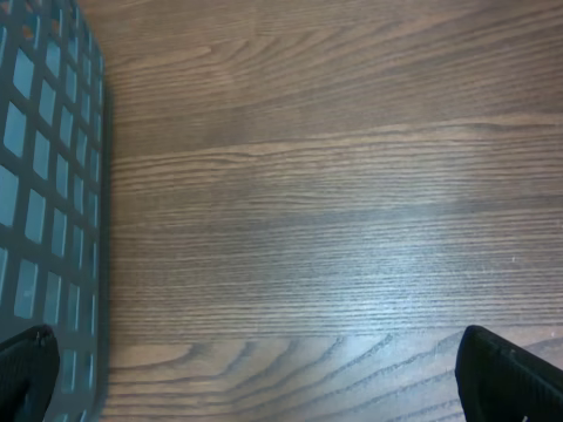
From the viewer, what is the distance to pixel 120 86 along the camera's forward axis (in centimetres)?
36.6

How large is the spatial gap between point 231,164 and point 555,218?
0.241 metres

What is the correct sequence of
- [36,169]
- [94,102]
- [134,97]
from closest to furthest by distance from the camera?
[36,169], [94,102], [134,97]

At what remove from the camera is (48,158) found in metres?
0.198

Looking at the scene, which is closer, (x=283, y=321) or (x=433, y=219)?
(x=283, y=321)

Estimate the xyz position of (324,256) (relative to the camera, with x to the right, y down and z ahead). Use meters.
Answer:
(0.031, 0.033, 0.283)

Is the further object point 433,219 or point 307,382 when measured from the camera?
point 433,219

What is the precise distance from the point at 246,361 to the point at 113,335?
0.102 m

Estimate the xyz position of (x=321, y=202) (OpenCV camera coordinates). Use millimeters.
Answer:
(31, -7, 300)

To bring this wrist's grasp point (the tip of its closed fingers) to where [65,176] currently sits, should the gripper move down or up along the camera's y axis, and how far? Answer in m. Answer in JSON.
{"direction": "up", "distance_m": 0.055}

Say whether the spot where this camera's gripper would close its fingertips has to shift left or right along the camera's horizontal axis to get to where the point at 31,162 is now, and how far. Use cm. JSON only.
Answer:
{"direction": "left", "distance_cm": 11.6}

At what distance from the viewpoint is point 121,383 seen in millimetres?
257

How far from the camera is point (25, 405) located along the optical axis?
0.073 m

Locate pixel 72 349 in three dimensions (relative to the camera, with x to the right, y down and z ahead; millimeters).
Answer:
(-113, 75, 195)

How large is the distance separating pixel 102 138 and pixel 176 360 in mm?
180

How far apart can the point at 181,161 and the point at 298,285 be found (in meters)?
0.147

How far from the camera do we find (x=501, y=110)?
32.0 centimetres

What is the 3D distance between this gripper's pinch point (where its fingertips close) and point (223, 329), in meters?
0.183

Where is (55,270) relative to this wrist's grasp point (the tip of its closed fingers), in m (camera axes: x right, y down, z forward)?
(-0.109, -0.003, 0.094)

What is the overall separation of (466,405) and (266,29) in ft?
1.216

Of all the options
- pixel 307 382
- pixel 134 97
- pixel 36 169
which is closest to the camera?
pixel 36 169

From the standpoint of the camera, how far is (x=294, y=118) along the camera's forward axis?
0.333m

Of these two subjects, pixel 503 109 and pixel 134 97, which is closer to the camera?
pixel 503 109

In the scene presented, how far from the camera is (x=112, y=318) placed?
0.904 feet

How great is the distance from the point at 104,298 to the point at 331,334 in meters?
0.163

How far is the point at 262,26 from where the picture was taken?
38.1 cm

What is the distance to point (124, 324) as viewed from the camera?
10.77 inches
